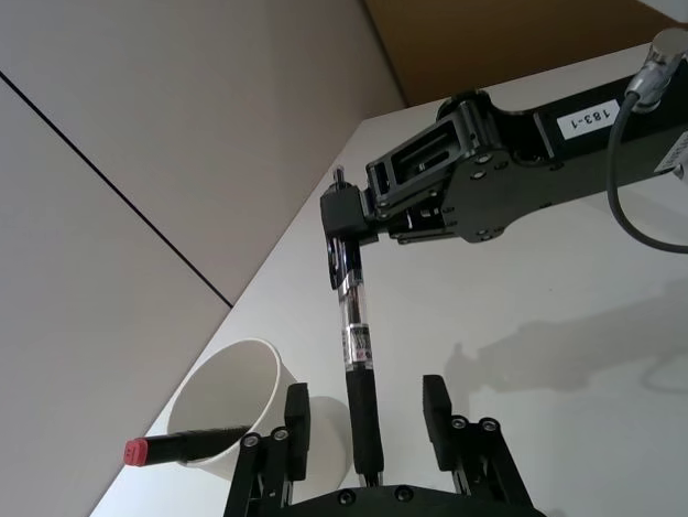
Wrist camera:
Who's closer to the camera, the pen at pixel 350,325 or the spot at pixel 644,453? the pen at pixel 350,325
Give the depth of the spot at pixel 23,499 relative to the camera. 38.3 centimetres
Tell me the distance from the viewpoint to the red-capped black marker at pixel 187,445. 25.1 centimetres
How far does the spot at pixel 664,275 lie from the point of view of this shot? 31.3 centimetres
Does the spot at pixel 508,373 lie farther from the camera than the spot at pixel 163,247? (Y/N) N
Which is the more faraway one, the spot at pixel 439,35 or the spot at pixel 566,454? the spot at pixel 439,35
